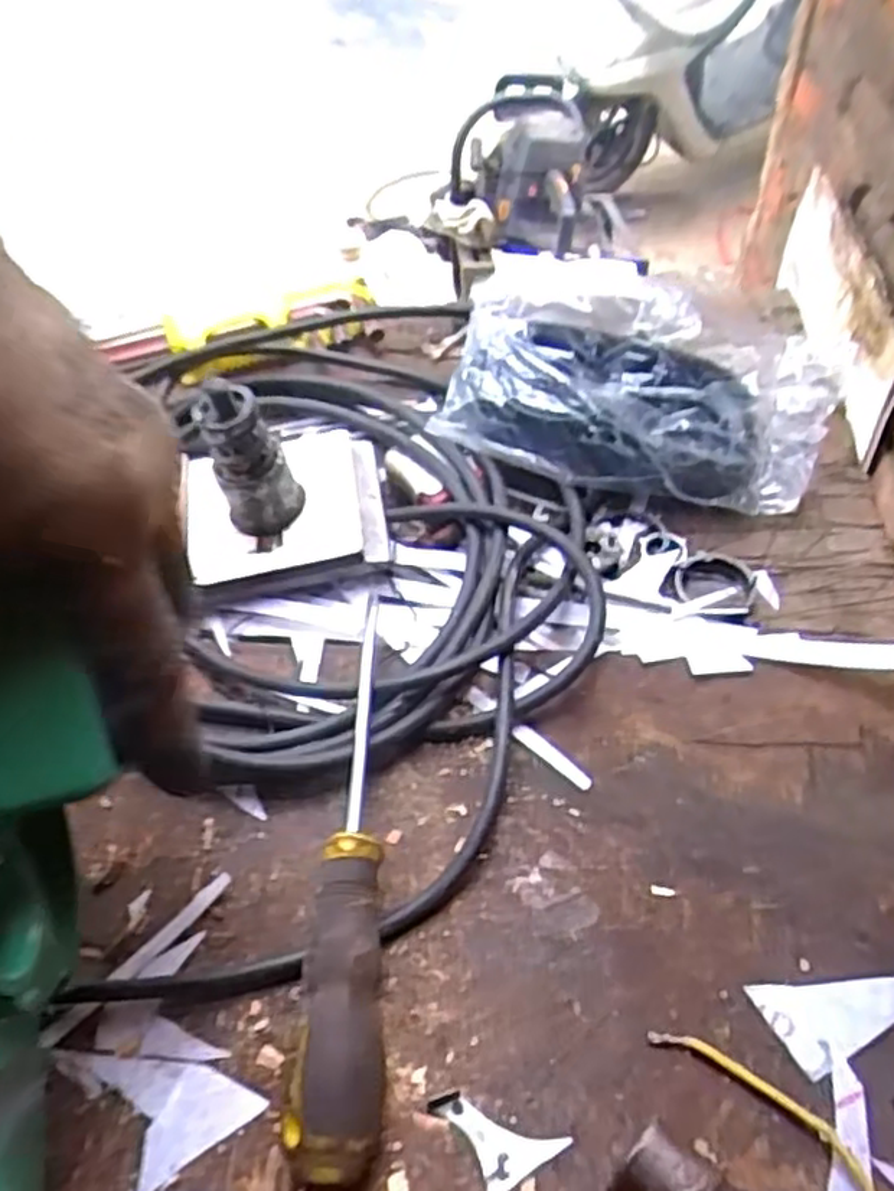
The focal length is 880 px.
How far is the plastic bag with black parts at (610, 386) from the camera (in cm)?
42.7
